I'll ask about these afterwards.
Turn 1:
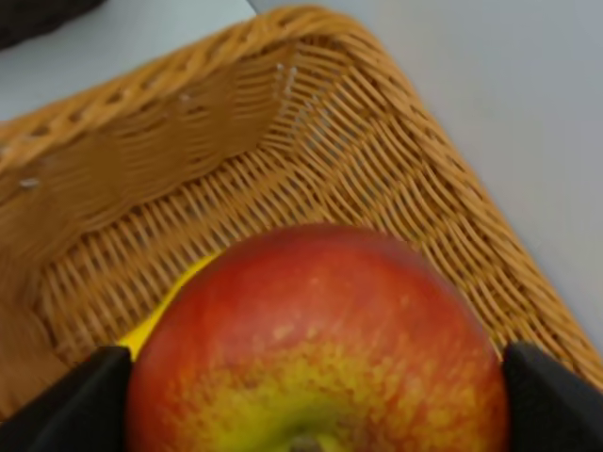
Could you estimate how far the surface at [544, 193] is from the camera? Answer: 22.3 cm
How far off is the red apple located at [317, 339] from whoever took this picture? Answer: 8.6 cm
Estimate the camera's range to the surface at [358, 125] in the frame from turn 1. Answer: 23.9 cm
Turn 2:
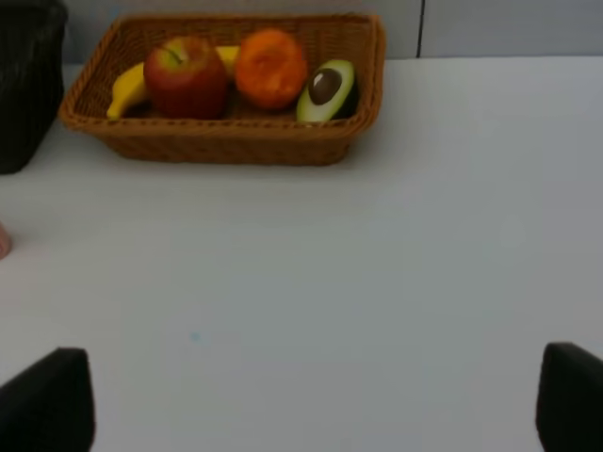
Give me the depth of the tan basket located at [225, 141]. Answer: 51.5 cm
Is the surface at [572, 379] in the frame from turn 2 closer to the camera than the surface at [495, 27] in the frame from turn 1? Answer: yes
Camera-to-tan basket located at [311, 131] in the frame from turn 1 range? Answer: 25.1 cm
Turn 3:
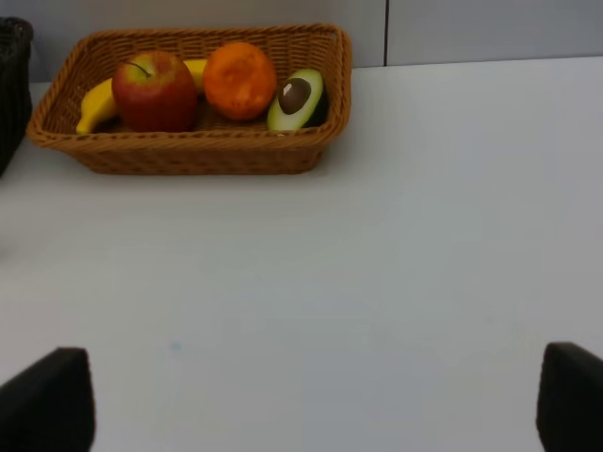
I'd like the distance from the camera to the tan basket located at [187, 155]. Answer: 51.9 cm
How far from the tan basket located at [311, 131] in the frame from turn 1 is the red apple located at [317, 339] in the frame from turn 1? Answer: 17.5 cm
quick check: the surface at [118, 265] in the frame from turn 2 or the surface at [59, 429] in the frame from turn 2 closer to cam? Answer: the surface at [59, 429] in the frame from turn 2
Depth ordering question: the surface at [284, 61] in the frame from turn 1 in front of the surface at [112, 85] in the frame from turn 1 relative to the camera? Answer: no
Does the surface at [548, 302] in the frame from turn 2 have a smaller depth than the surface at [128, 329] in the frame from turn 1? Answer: no
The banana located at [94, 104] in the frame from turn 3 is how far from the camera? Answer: 55.7 cm
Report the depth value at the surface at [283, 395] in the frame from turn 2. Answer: 40.2 cm
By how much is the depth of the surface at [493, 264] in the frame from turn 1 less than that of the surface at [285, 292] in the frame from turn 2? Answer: 22.8 cm
